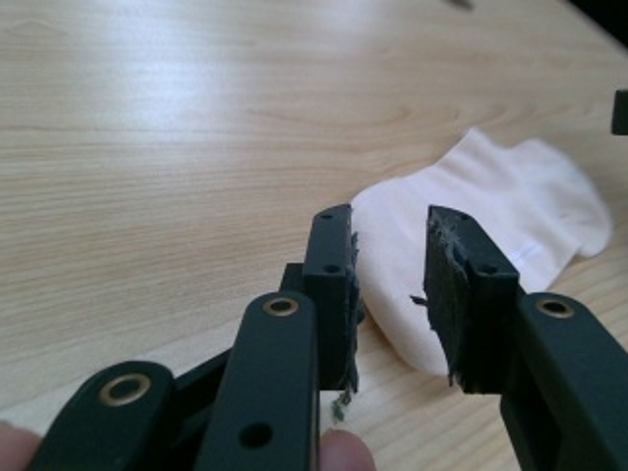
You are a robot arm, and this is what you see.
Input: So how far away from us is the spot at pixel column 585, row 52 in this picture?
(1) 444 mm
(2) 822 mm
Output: 1
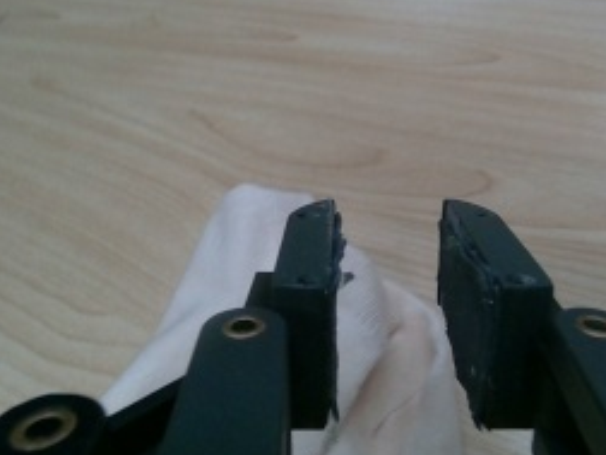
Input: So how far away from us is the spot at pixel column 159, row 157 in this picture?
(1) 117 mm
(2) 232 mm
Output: 2
